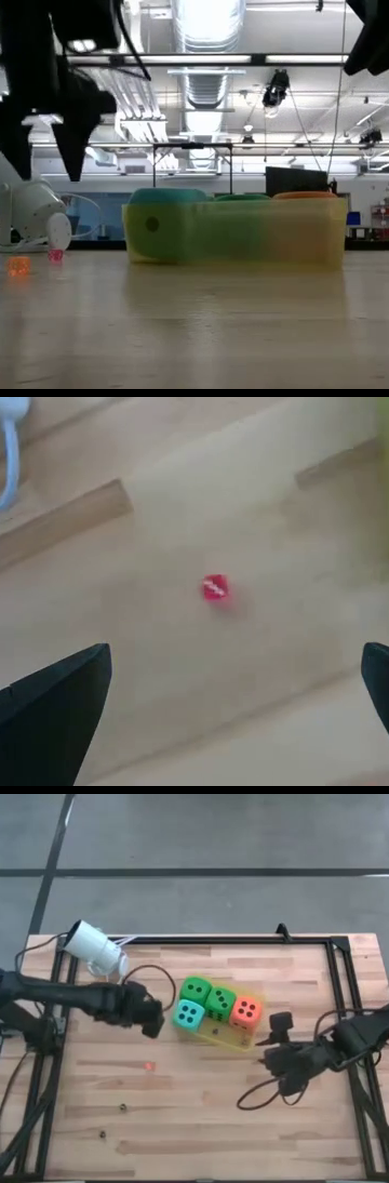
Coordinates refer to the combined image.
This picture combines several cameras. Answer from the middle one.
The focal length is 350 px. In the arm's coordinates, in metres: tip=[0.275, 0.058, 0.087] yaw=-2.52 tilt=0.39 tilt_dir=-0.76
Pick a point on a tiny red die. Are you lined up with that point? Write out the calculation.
Tiny red die: at (215, 590)
Spot straight below the gripper: (237, 631)
Error right in the image: about -0.013 m
Error up in the image: about 0.024 m
Image right, in the arm's axes = (cos(yaw), sin(yaw)) = (cos(-2.52), sin(-2.52)) = (-0.813, -0.582)
Image up, in the arm's axes = (-sin(yaw), cos(yaw)) = (0.582, -0.813)
Move = error right * image right + error up * image up = -0.013 * (-0.813, -0.582) + 0.024 * (0.582, -0.813) = (0.025, -0.012) m
Target = tip + move = (0.275, 0.058) + (0.025, -0.012) = (0.300, 0.046) m
Length of the move = sqrt(0.025^2 + (-0.012)^2) = 0.028 m
Lined up (within 0.02 m)? 0.028 >= 0.02, so no
